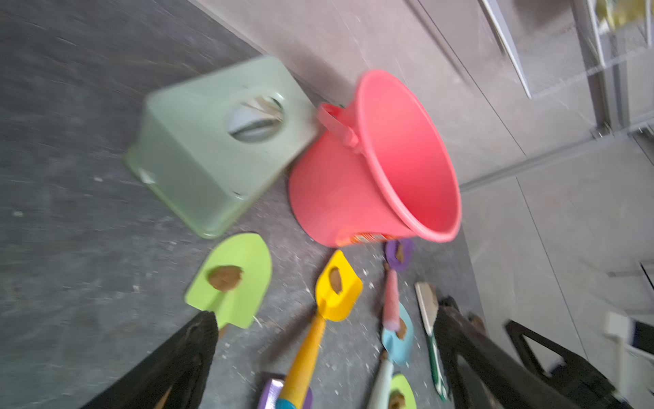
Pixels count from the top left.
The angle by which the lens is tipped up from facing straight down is 45 deg.
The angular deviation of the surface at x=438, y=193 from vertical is 13 deg.
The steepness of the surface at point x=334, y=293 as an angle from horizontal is 9 deg.
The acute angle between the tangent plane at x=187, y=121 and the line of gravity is 85 deg.
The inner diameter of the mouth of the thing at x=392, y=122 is 197 millimeters.
